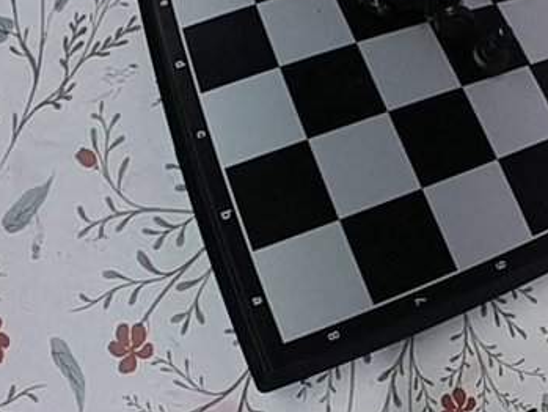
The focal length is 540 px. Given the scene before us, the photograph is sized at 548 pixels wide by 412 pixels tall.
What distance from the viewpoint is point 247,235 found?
0.185 m

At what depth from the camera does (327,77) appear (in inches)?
7.75

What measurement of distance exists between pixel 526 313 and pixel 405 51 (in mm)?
113

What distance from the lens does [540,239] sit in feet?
0.578

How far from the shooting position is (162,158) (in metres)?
0.212

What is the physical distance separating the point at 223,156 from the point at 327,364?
0.081 meters

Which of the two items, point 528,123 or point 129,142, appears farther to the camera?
point 129,142

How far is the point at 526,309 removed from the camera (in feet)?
0.610

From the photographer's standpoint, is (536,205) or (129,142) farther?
(129,142)

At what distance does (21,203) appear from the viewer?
21.2cm

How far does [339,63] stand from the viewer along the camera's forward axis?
0.651ft

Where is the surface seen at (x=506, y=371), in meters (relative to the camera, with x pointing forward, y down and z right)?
(0.181, 0.064, 0.085)

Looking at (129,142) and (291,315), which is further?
(129,142)

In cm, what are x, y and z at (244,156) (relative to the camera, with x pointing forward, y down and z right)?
(19.2, -1.8, -1.1)

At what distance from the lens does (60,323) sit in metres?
0.199

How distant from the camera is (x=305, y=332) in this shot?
0.175 meters

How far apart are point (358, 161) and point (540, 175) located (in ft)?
0.227

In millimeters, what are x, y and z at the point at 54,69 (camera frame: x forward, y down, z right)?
(227, -60, -102)

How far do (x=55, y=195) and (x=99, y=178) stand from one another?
0.069 ft

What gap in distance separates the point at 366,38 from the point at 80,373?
0.171 m

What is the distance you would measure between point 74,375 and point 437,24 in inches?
7.81
